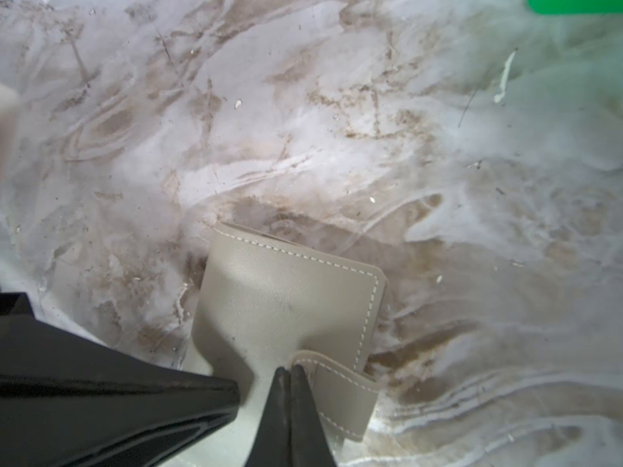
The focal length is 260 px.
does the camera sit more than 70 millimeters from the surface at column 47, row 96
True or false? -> True
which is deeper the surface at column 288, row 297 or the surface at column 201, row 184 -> surface at column 201, row 184
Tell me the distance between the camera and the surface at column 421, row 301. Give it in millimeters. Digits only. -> 112
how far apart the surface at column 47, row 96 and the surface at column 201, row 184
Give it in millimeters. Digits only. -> 113
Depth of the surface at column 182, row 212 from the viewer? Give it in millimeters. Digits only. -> 128
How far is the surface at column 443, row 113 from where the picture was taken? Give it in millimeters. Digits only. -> 110
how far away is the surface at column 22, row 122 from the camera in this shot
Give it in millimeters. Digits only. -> 142
